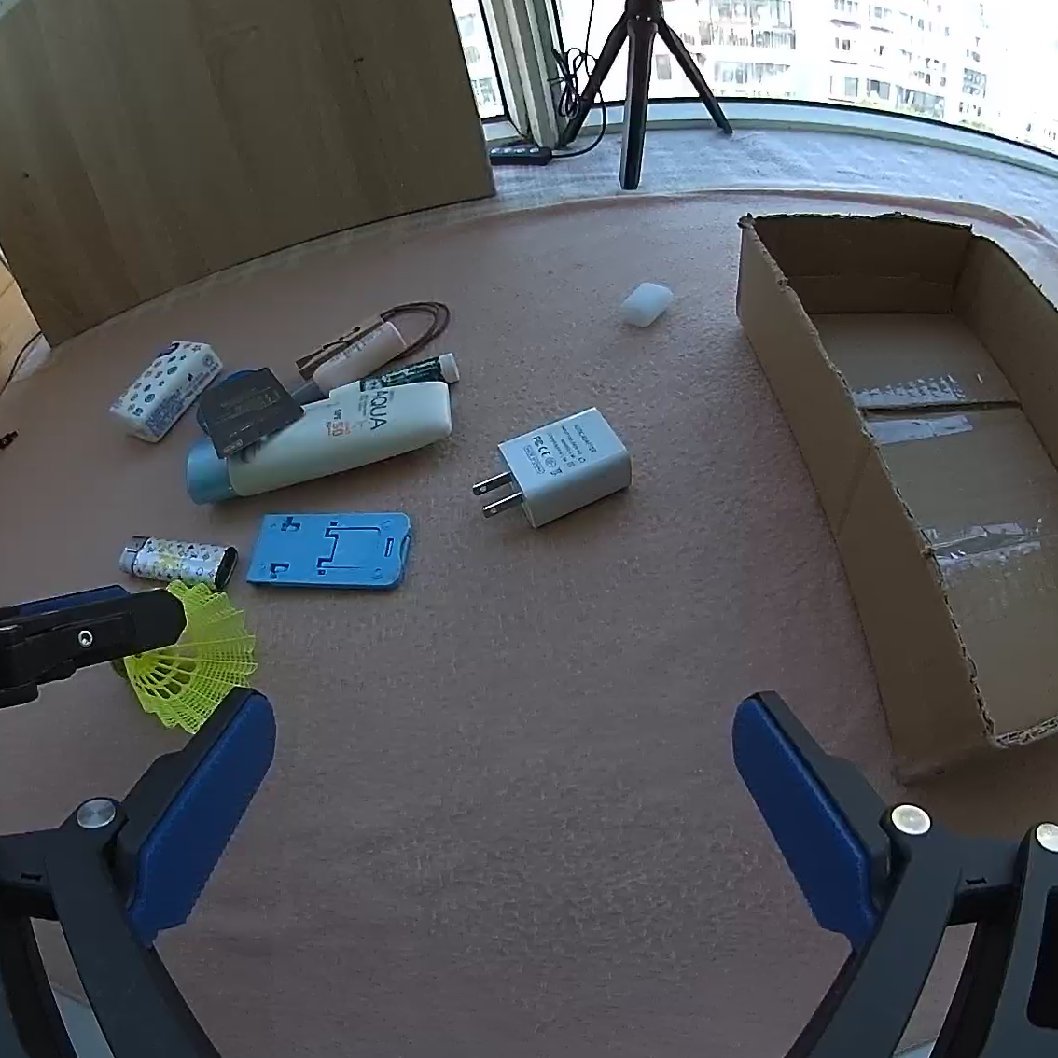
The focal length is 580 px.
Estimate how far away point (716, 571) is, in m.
0.213
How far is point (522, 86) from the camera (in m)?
0.435
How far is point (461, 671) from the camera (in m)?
0.213
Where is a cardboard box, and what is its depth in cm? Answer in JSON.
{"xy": [910, 378], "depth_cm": 23.9}
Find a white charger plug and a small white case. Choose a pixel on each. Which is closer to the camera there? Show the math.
White charger plug: at (573, 462), depth ≈ 22.8 cm
Small white case: at (184, 369), depth ≈ 33.0 cm
Depths: 22.8 < 33.0
Answer: white charger plug
